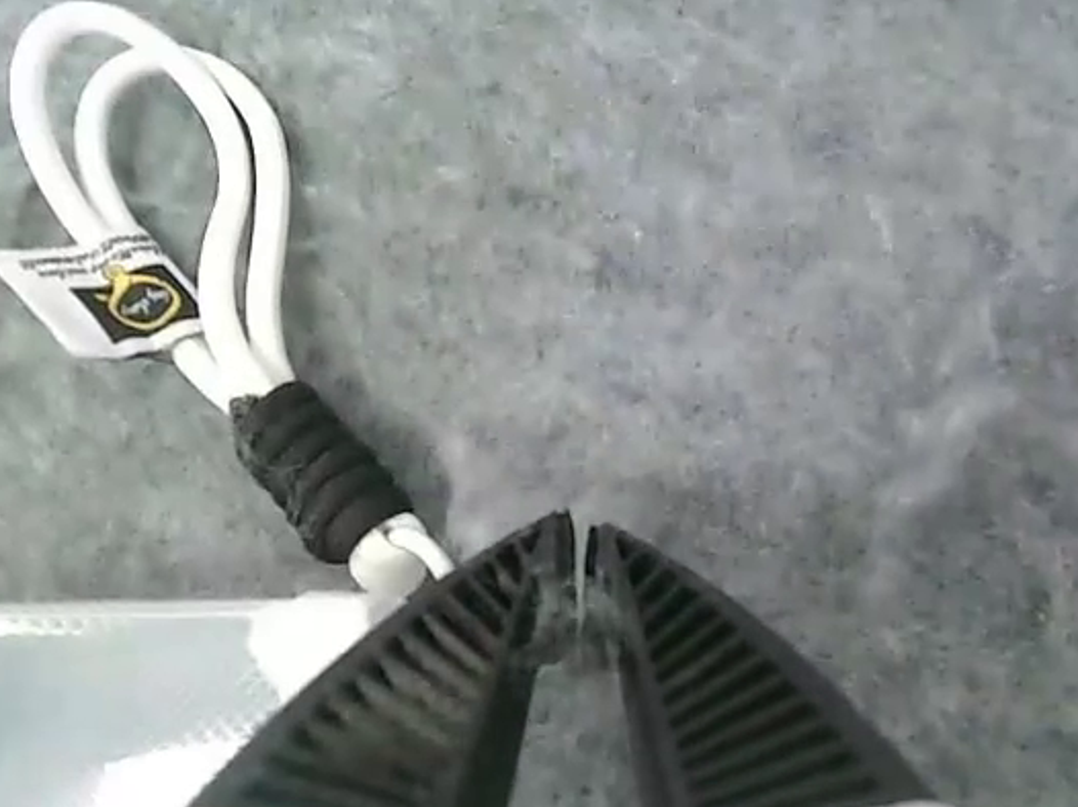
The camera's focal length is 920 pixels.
<question>What would you say the width of the black knot at <316, 472> is? Report lengths in meters.</question>
<answer>Roughly 0.016 m</answer>
<question>Can you tell how far the black knot at <316, 472> is from the camera? Report lengths in meters.</question>
<answer>Roughly 0.150 m</answer>
